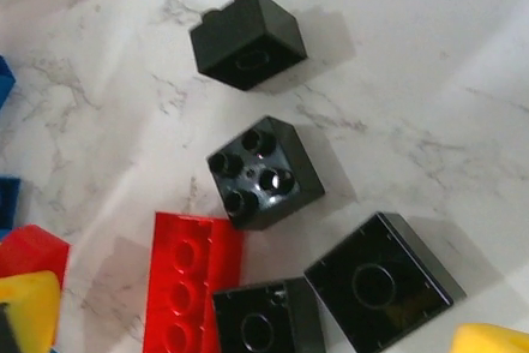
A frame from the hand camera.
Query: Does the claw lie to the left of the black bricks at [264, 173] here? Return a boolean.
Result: true
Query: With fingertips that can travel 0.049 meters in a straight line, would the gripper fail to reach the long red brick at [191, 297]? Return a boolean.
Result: true
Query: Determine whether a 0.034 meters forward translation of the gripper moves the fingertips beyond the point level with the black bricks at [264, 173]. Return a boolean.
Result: false
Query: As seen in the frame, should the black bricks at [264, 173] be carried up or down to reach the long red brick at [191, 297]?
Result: down
